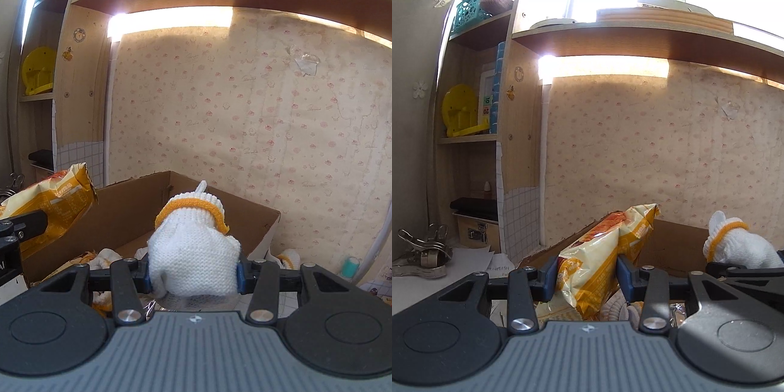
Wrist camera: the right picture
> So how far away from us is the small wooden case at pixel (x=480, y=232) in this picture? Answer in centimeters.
From where the picture was taken, the small wooden case at pixel (x=480, y=232) is about 45.1 centimeters away.
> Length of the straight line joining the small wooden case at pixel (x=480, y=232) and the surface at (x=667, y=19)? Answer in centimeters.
In the real scene, the small wooden case at pixel (x=480, y=232) and the surface at (x=667, y=19) are separated by 54.0 centimeters, point to point.
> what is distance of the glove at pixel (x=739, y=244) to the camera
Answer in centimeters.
The distance between the lens and the glove at pixel (x=739, y=244) is 15.0 centimeters.
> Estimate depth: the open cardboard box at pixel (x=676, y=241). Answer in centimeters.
Seen from the camera, the open cardboard box at pixel (x=676, y=241) lies at a depth of 40.6 centimeters.
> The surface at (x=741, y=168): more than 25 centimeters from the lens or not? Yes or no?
Yes.
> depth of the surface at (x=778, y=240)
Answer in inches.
The distance from the camera to the surface at (x=778, y=240) is 13.9 inches.
